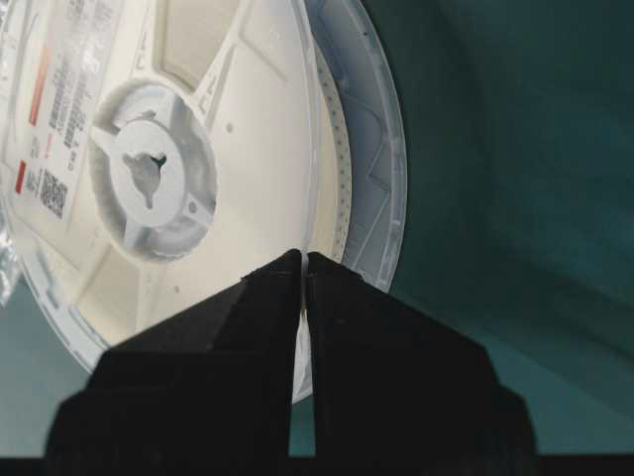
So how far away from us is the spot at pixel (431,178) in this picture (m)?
Depth: 0.163m.
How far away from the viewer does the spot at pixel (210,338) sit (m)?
The camera is 0.094m from the spot at pixel (210,338).
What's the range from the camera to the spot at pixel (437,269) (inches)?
Roughly 6.6in.
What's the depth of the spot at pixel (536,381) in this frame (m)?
0.159m or so.
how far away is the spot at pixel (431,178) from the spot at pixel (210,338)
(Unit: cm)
Roughly 8.7cm in a straight line.
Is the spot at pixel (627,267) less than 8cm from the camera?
No
